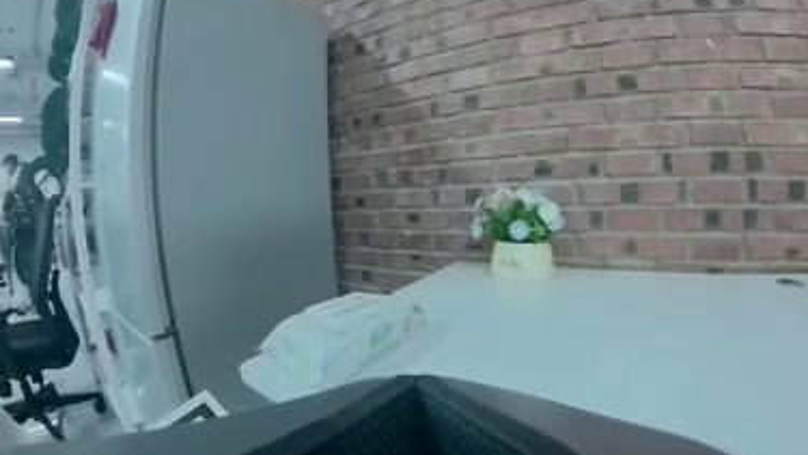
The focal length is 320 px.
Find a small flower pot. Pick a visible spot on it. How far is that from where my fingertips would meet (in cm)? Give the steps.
Where the fingertips would meet: at (412, 363), depth: about 10.7 cm
Small flower pot: at (513, 259), depth: about 60.2 cm
Forward = object depth - fingertip depth = 60.2 - 10.7 = 49.5 cm
Right of the fingertips: about 16.1 cm
Down from the fingertips: about 4.1 cm
Total distance = sqrt(forward^2 + right^2 + down^2) = sqrt(49.5^2 + 16.1^2 + 4.1^2) = 52.2 cm
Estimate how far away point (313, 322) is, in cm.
32.6
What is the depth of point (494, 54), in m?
0.713
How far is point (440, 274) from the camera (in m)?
0.686
